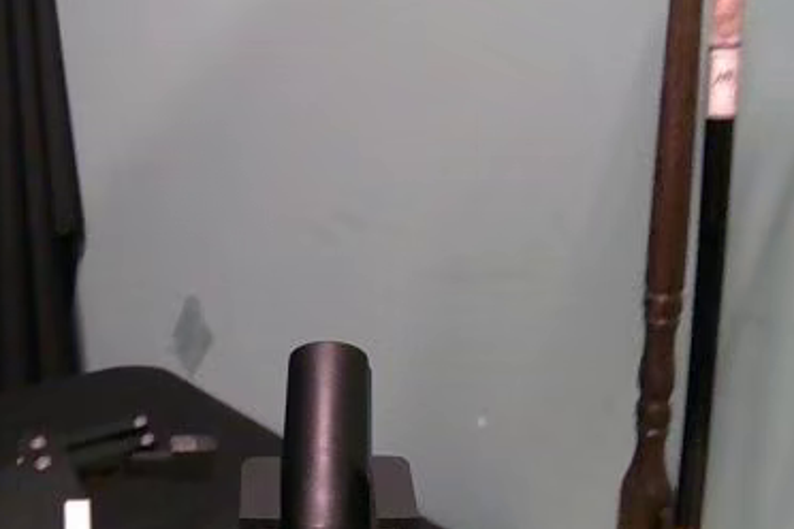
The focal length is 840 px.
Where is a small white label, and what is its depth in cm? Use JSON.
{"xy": [724, 58], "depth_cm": 24.5}
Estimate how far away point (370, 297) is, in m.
0.575
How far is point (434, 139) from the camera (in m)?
0.513
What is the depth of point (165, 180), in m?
0.775
